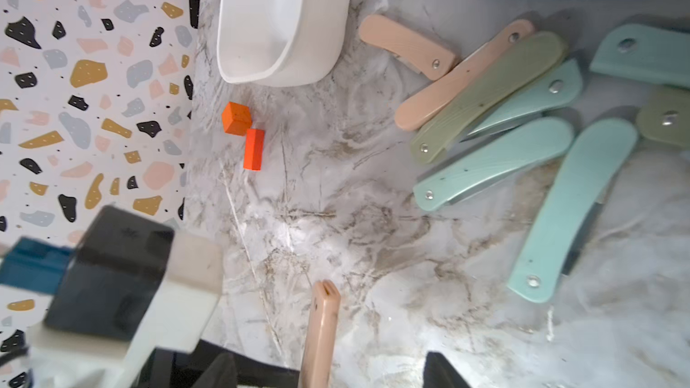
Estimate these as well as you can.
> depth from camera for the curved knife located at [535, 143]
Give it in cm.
16.9
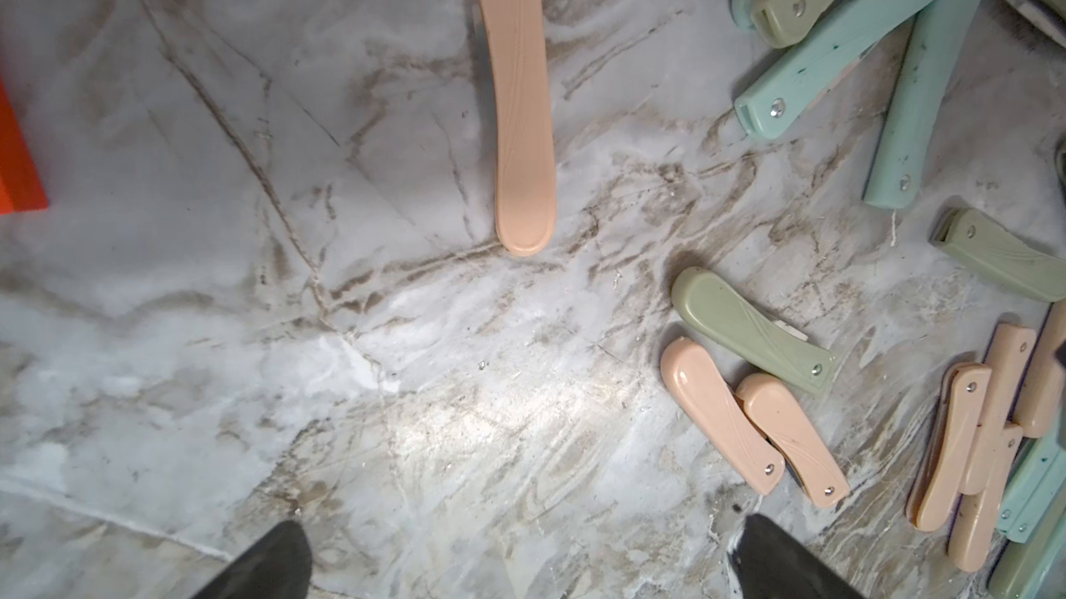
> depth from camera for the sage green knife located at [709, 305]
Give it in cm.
18.3
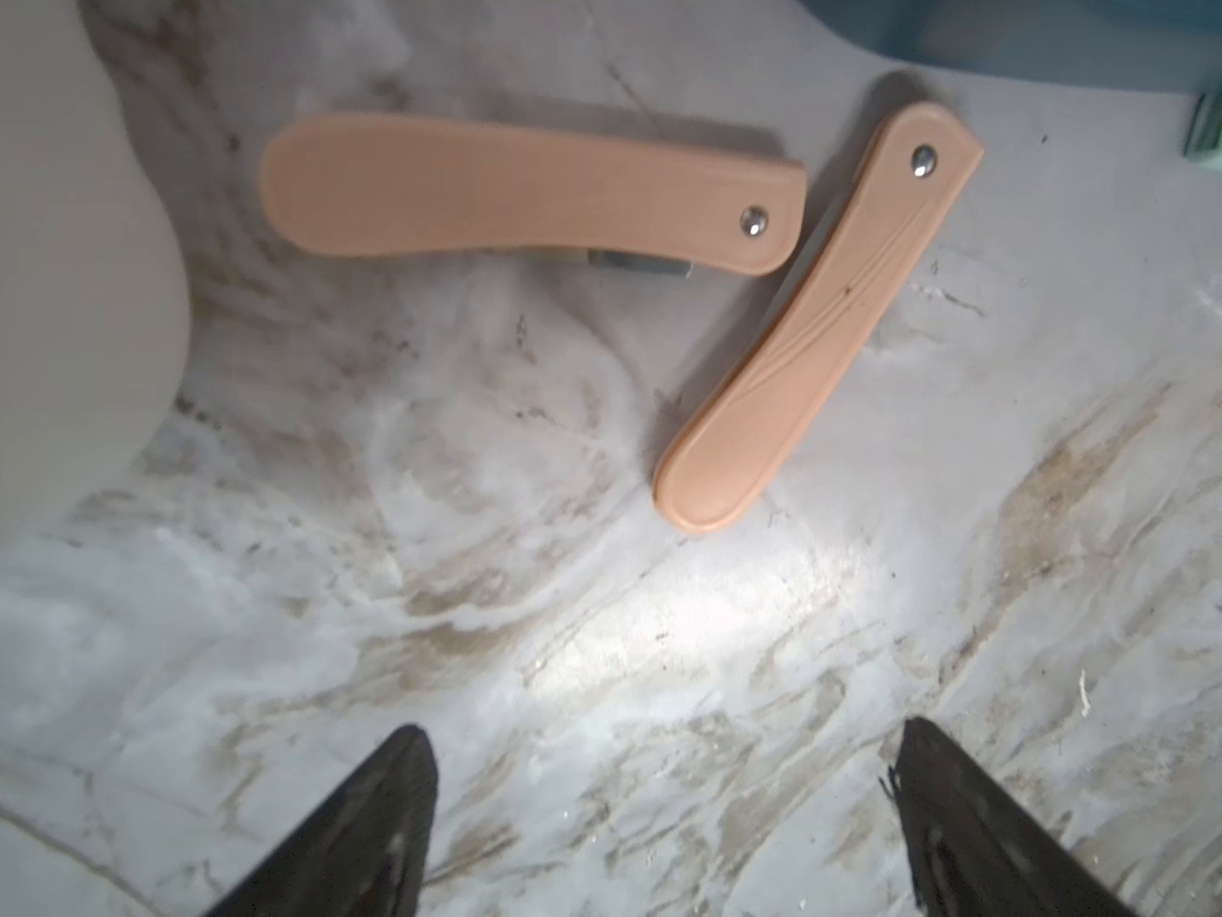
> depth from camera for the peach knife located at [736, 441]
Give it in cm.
12.5
